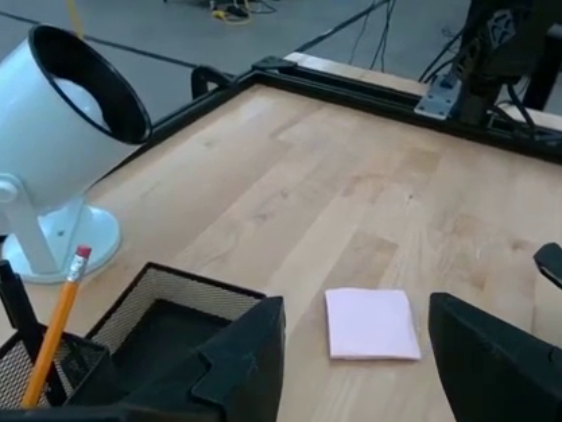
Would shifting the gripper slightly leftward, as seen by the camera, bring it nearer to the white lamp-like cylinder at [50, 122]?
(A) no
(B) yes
(B) yes
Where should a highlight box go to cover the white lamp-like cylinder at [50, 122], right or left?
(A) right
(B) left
(B) left
